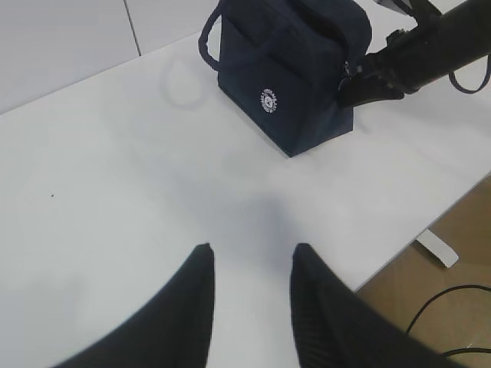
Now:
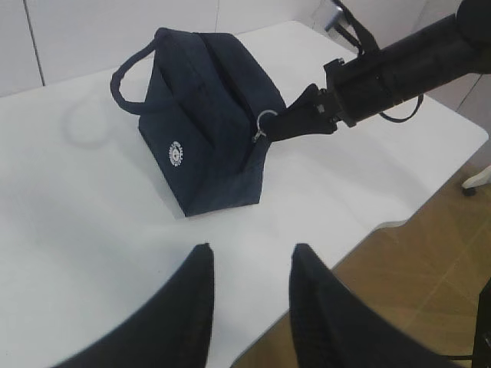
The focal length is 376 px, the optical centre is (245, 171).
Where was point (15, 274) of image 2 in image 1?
[139, 219]
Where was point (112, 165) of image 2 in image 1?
[207, 122]
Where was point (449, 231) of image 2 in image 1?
out of view
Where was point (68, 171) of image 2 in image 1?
[170, 130]
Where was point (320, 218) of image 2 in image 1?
[421, 156]
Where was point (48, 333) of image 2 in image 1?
[171, 268]
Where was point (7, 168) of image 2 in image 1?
[120, 131]
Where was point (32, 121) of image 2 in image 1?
[134, 89]
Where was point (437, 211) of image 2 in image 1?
out of view
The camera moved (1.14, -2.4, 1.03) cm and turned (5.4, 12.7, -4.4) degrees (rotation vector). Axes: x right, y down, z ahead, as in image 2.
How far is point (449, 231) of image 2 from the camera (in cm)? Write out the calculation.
Match in image 1: out of view, so can't triangulate
Estimated depth ≈ 158.7 cm
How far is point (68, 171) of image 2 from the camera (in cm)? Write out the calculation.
Match in image 1: (170, 130)
Lens distortion: small
With the camera's turn undone = (170, 130) rotated by (-5.4, -12.7, 4.4) degrees = (81, 155)
Shift in y = 155 - 171 = -16 px
Pixels from centre = 155 - 171 = -16 px
Depth = (focal length × move down - pixels from centre × move ahead) / shift = (376 × (-2.4) - (-16) × 1.03) / (-16) = (-902.4 - (-16.48)) / (-16) = -885.92 / (-16) = 55.4 cm
